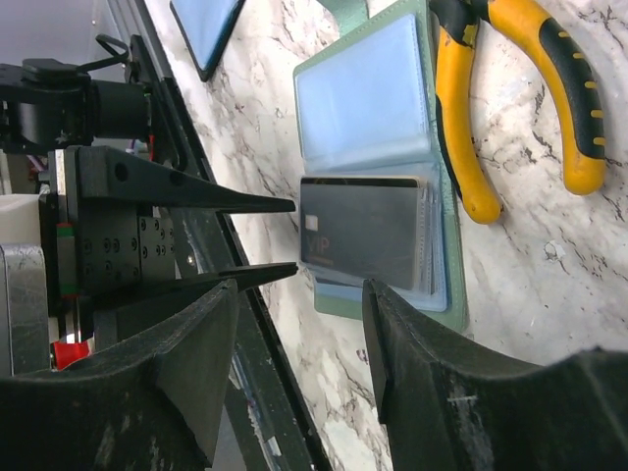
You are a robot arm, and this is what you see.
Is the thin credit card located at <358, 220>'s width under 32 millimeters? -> Nope
